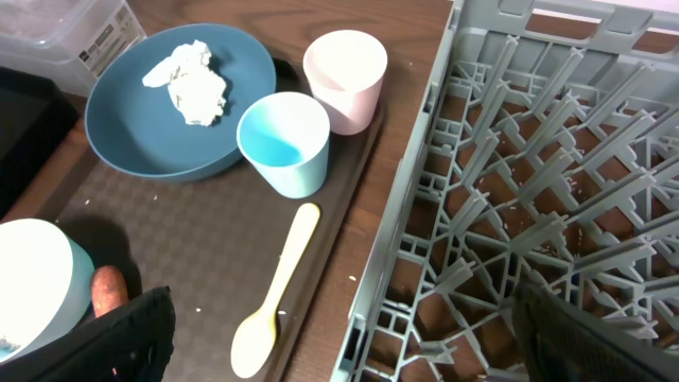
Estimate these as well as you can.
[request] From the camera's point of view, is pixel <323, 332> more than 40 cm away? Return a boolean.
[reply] false
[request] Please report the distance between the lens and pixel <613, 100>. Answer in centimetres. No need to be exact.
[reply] 32 cm
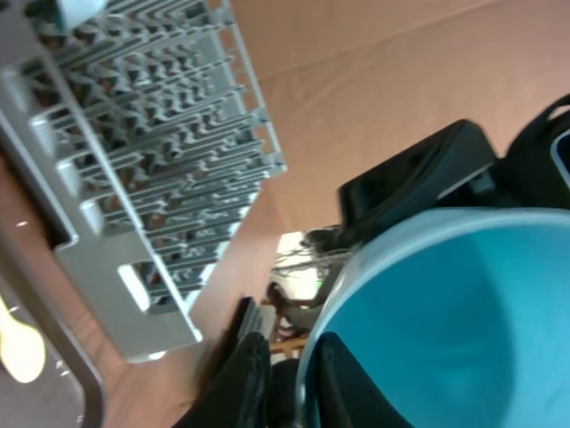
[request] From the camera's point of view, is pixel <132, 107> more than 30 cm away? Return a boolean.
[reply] true
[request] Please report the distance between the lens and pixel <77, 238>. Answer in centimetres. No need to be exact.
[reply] 36 cm
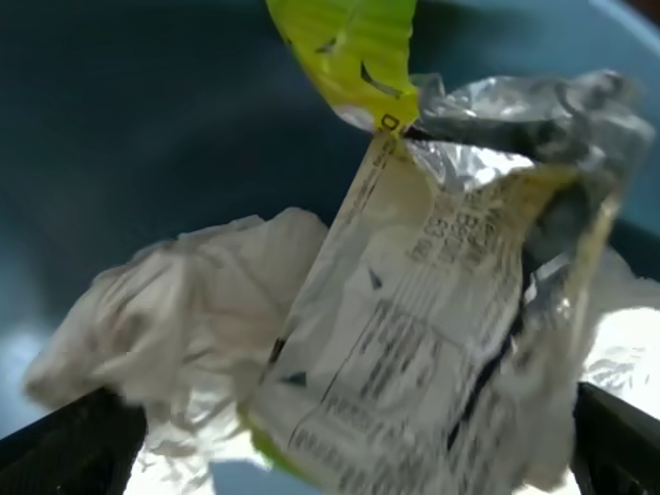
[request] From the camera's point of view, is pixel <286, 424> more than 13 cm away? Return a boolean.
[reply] false
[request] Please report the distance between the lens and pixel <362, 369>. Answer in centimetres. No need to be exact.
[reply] 8 cm
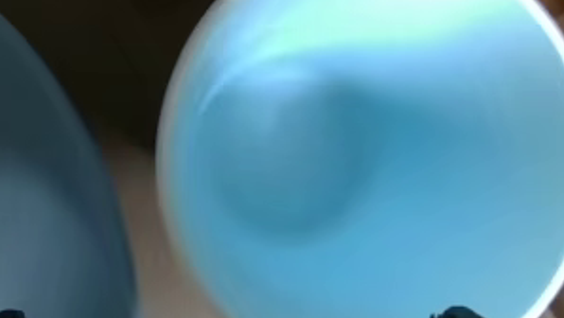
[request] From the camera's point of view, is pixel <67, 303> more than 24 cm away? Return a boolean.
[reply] false
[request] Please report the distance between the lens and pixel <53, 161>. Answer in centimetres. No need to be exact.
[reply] 15 cm
